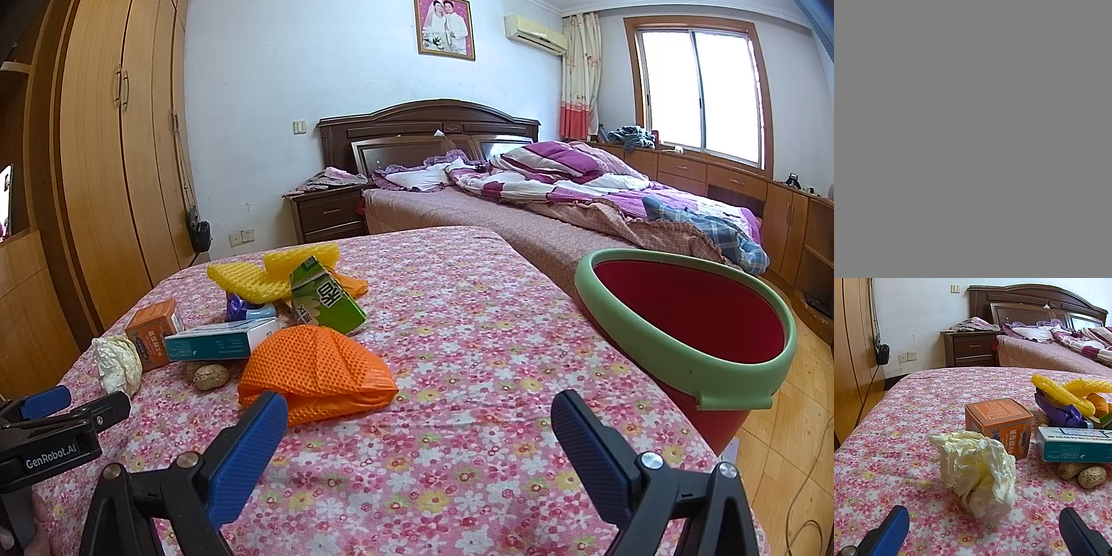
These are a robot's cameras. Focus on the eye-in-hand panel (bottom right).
> hey which is further back, the orange box at pixel (998, 424) or point (1090, 291)
point (1090, 291)
> am i right that the crumpled pale yellow tissue at pixel (979, 470) is further from camera than point (1031, 402)
No
> Is distance camera to point (901, 553) smaller than 5 centimetres?
No
> From this vantage point, how far off is point (1100, 309), in cm? Roughly is fine. Number only.
233
> what's the gap in depth from point (1015, 456) to point (977, 296)
Use cm. Roughly is fine. Number only.
168
